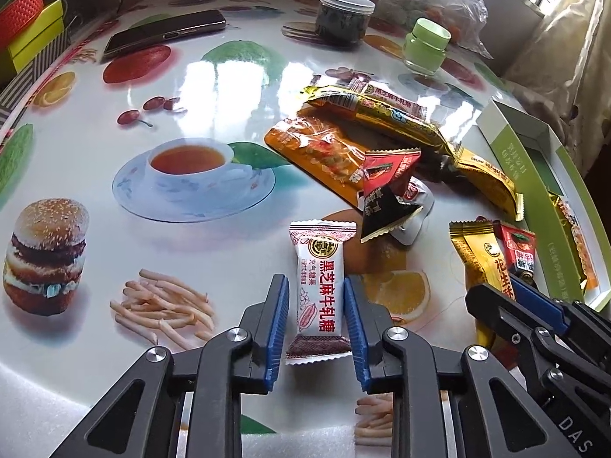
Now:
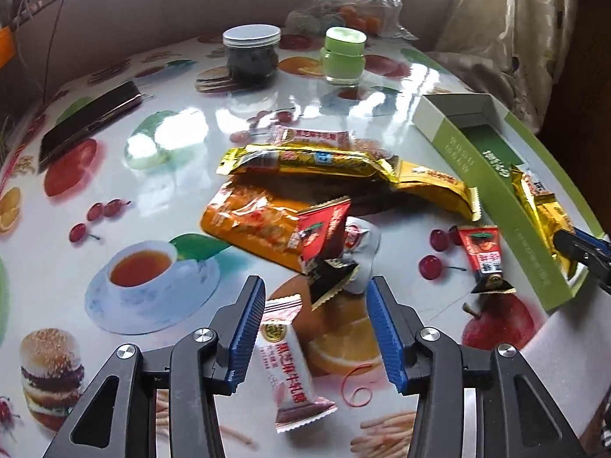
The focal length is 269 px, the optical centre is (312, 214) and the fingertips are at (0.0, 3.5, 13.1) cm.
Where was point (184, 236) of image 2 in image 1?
[245, 143]
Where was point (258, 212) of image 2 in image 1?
[327, 142]
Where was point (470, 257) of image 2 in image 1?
[508, 250]
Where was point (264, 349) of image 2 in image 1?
[307, 262]
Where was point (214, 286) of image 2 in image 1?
[265, 195]
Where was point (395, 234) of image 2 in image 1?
[446, 205]
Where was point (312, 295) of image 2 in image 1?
[363, 229]
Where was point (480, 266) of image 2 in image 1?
[516, 261]
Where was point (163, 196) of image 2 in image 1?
[230, 106]
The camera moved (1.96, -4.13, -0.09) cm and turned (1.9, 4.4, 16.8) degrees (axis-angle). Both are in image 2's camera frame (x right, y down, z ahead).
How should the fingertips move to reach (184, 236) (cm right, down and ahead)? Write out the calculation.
Same point in image 1: (245, 143)
Lens distortion: small
Corrected for the turn = (245, 143) rotated by (-1.9, -4.4, -16.8) degrees = (207, 176)
Parallax in y = 176 - 236 = -60 px
Pixels from centre = 176 - 214 = -38 px
Depth = (focal length · move down - pixels from centre · move ahead) / parallax = (269 · (-4.13) - (-38) · (-0.09)) / (-60) = (-1110.97 - 3.42) / (-60) = -1114.39 / (-60) = 18.6 cm
Right of the camera ≈ -9.7 cm
Down from the camera ≈ 1.6 cm
Offset = (right, down, depth) - fingertips = (-9.7, 1.6, 18.6) - (0.0, 3.5, 13.1) = (-9.7, -1.9, 5.5) cm
Between the fingers? no
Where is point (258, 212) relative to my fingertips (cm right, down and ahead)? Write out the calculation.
Same point in image 1: (327, 142)
Lens distortion: small
Corrected for the turn = (327, 142) rotated by (-1.9, -4.4, -16.8) degrees = (287, 153)
Parallax in y = 153 - 212 = -59 px
Pixels from centre = 153 - 214 = -61 px
Depth = (focal length · move down - pixels from centre · move ahead) / parallax = (269 · (-4.13) - (-61) · (-0.09)) / (-59) = (-1110.97 - 5.49) / (-59) = -1116.46 / (-59) = 18.9 cm
Right of the camera = (x - centre x) · depth / focal length = (258 - 312) · 18.9 / 269 = -3.8 cm
Down from the camera = (y - centre y) · depth / focal length = (212 - 214) · 18.9 / 269 = -0.1 cm
Offset = (right, down, depth) - fingertips = (-3.8, -0.1, 18.9) - (0.0, 3.5, 13.1) = (-3.8, -3.6, 5.8) cm
Between the fingers? no
